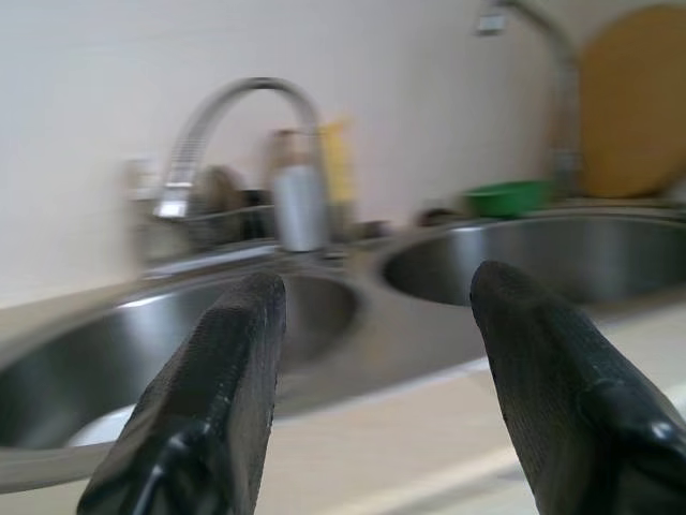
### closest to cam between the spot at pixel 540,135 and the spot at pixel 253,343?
The spot at pixel 253,343 sits closer.

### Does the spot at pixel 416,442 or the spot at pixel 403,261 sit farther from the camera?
The spot at pixel 403,261 is the farther one.

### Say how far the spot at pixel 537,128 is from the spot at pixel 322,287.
Looks like 21.6 inches.

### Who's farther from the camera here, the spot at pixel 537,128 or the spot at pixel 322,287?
Farther: the spot at pixel 537,128

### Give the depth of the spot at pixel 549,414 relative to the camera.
Somewhere near 2.6 inches.

